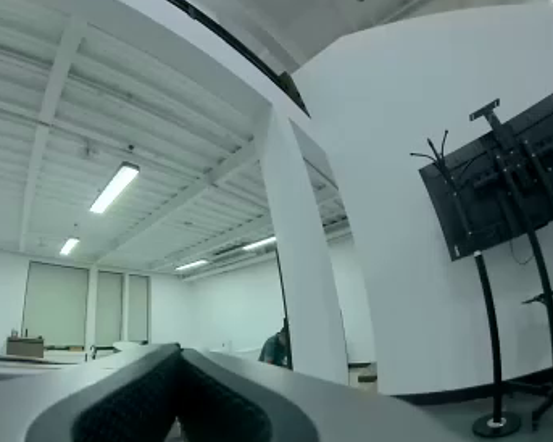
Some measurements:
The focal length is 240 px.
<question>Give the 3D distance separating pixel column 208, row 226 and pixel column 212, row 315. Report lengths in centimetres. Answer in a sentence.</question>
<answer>A straight line from pixel column 208, row 226 to pixel column 212, row 315 would be 226.4 cm long.</answer>
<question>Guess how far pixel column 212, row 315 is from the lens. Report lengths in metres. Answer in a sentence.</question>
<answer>From the viewpoint of this photo, pixel column 212, row 315 is 5.097 m away.</answer>
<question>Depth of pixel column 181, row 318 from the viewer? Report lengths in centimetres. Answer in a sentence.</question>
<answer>Seen from the camera, pixel column 181, row 318 lies at a depth of 469.9 cm.</answer>
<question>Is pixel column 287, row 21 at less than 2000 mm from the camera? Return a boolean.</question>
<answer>False</answer>
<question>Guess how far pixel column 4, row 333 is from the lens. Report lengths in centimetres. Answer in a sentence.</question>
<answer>Looking through the camera, pixel column 4, row 333 is about 229.2 cm away.</answer>
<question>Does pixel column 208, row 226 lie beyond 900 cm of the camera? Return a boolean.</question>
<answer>False</answer>
